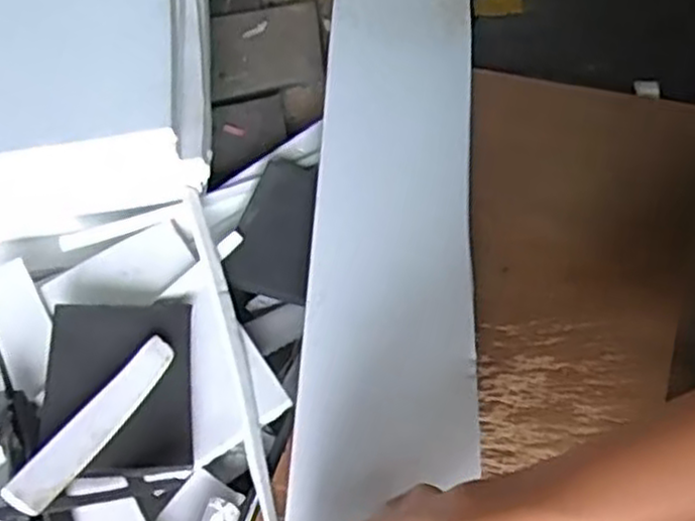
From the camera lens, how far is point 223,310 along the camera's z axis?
555mm

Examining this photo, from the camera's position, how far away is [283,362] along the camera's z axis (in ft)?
1.937

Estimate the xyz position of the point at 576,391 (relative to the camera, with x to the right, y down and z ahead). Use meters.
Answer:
(0.151, 0.086, 0.502)

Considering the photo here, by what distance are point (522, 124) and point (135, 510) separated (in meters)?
0.399

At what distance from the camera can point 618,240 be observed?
22.30 inches

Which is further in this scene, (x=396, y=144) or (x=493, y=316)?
(x=396, y=144)

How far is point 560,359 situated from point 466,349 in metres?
0.064

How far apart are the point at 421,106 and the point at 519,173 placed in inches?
4.19

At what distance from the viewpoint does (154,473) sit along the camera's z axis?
0.497m

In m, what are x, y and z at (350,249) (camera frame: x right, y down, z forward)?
(0.003, -0.008, 0.570)

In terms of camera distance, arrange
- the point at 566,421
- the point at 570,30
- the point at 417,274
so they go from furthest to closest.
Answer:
the point at 570,30 > the point at 417,274 > the point at 566,421

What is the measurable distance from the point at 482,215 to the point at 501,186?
0.091 feet

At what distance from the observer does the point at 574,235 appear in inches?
21.98

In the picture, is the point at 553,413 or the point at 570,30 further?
the point at 570,30

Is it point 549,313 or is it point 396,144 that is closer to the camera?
point 549,313

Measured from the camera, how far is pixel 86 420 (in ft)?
1.600

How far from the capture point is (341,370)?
1.695 ft

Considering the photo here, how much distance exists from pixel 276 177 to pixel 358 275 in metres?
0.127

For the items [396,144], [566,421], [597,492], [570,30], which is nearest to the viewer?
[597,492]

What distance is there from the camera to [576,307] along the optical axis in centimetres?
53.0

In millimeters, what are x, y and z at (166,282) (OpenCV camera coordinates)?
(-135, 17, 586)

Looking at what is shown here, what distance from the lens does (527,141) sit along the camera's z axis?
60.6cm

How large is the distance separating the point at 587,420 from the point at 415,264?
0.159 meters
